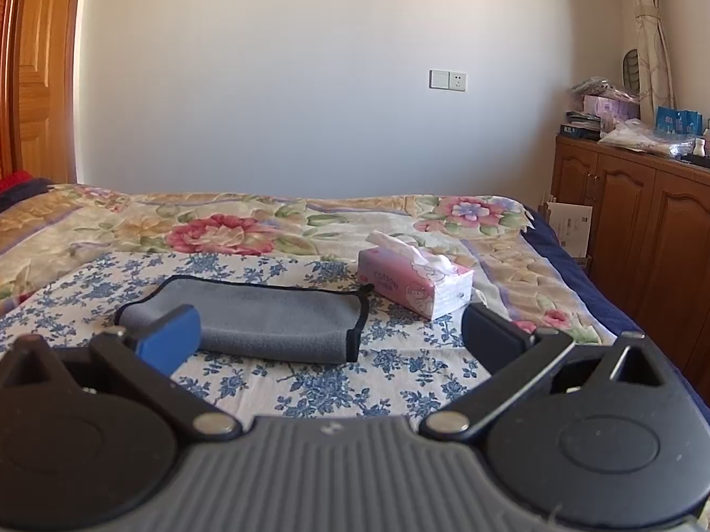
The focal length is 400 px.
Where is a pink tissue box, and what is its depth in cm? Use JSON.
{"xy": [418, 287], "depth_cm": 49.3}
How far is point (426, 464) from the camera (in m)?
0.05
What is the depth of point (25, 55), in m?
1.28
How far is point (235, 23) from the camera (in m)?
1.61
